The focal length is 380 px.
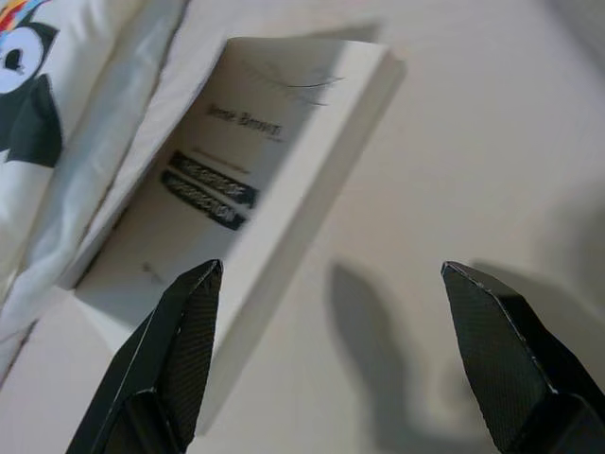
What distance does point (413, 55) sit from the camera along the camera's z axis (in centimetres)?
17.5

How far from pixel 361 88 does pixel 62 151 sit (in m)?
0.228

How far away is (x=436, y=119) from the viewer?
0.520ft

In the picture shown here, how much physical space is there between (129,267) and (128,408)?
16.0 centimetres

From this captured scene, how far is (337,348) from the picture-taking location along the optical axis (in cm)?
14.5

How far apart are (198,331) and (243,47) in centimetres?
20.0

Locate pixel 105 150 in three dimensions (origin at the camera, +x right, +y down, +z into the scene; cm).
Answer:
(-15.0, -6.0, 29.8)

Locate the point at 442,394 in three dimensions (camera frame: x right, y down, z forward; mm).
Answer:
(44, 52, 123)

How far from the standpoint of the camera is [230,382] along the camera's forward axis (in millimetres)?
162

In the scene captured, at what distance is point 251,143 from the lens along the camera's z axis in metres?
0.198

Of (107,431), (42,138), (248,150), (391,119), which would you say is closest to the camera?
(107,431)

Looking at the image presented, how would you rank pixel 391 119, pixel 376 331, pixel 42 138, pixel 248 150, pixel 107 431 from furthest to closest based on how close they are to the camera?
1. pixel 42 138
2. pixel 248 150
3. pixel 391 119
4. pixel 376 331
5. pixel 107 431

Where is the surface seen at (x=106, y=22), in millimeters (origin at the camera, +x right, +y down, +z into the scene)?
(-151, -161, 302)

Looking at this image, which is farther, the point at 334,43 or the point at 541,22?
the point at 334,43

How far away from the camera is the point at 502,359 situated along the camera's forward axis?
0.079 metres

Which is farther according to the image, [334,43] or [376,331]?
[334,43]

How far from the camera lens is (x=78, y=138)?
0.955 ft

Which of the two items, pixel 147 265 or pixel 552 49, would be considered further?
pixel 147 265

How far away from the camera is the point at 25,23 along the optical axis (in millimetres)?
325

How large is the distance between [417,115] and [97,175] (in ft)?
0.785

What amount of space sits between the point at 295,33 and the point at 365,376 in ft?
0.630

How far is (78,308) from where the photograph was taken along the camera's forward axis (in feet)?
0.773
